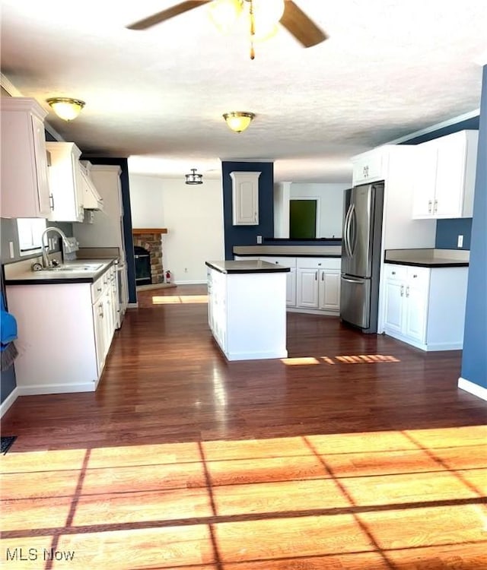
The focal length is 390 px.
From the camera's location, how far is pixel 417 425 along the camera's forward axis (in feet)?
8.05

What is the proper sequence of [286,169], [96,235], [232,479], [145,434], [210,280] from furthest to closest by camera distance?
[286,169] → [96,235] → [210,280] → [145,434] → [232,479]

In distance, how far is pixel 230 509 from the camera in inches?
68.1

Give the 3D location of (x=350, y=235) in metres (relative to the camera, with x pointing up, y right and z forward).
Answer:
(0.61, 1.33, 4.85)

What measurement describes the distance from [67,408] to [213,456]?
1.24 m

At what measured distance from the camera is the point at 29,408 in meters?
2.75

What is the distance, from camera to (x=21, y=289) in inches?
112

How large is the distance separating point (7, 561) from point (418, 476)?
5.99 feet

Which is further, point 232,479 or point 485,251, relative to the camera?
point 485,251

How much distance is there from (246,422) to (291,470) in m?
0.55

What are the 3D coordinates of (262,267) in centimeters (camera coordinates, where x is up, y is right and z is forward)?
(16, 18, 371)

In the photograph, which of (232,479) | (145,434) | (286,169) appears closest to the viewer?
(232,479)

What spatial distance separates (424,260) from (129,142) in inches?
150

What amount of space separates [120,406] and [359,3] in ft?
9.27

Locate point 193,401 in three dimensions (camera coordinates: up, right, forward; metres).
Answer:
(-0.85, -0.36, 2.83)

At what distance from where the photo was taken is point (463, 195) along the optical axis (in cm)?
376

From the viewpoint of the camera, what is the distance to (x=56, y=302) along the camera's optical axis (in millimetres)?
2908

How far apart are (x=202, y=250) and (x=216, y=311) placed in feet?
16.5

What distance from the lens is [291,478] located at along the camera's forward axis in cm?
194

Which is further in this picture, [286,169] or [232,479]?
[286,169]

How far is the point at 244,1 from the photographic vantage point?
180cm

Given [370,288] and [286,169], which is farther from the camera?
[286,169]

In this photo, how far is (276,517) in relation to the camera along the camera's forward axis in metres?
1.68
